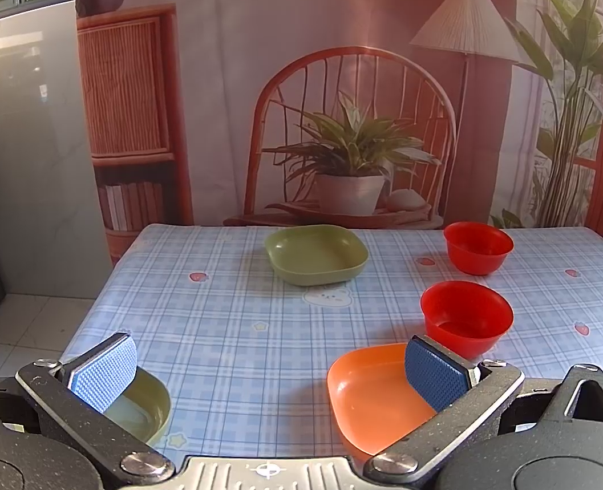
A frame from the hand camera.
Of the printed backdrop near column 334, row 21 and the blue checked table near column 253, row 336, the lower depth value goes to the blue checked table.
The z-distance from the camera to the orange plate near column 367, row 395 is 41.3 centimeters.
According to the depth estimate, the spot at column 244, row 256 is 66.4 centimeters from the camera.
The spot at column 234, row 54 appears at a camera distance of 70.1 centimeters.
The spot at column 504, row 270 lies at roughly 63.3 centimeters from the camera.
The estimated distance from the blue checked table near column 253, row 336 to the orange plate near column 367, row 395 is 15.7 centimeters.
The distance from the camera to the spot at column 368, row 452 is 35.4 centimeters.
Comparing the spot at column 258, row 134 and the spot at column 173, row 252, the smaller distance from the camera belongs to the spot at column 173, row 252.
